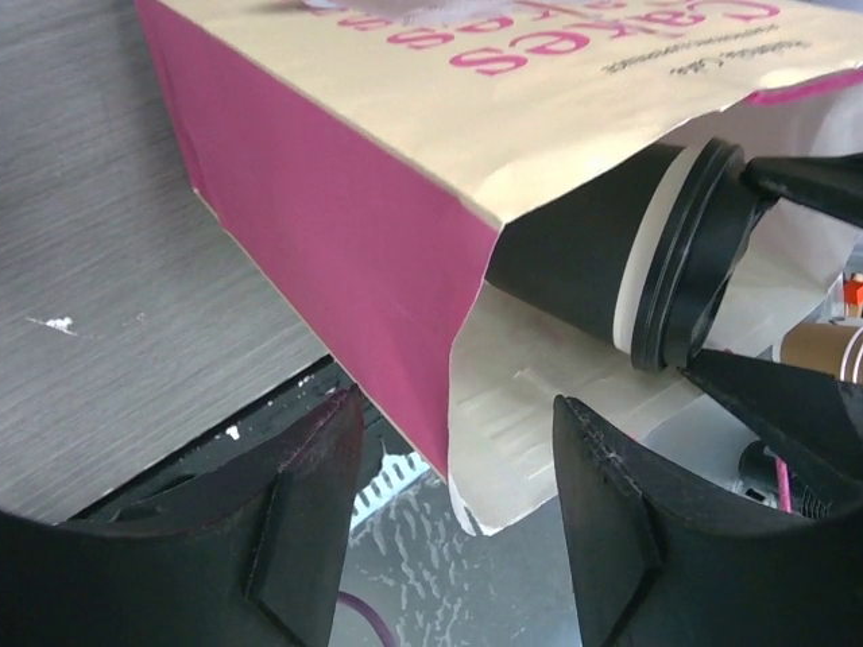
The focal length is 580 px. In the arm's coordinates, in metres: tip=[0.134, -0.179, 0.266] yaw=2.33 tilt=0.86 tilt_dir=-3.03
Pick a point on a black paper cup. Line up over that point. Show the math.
Black paper cup: at (618, 256)
Going straight down, the gripper lands at: (218, 279)
Error right in the picture ≈ 0.074 m
Error up in the picture ≈ 0.030 m
Picture right, in the arm's axes = (cos(yaw), sin(yaw)) = (cos(2.33), sin(2.33)) = (-0.688, 0.725)
Picture up, in the arm's axes = (-sin(yaw), cos(yaw)) = (-0.725, -0.688)
Move = error right × picture right + error up × picture up = 0.074 × (-0.688, 0.725) + 0.030 × (-0.725, -0.688) = (-0.073, 0.033) m
Target = tip + move = (0.134, -0.179) + (-0.073, 0.033) = (0.061, -0.146) m
Length of the move = √((-0.073)² + 0.033²) = 0.080 m
Lined up to begin with (within 0.02 m)? 0.080 ≥ 0.02, so no
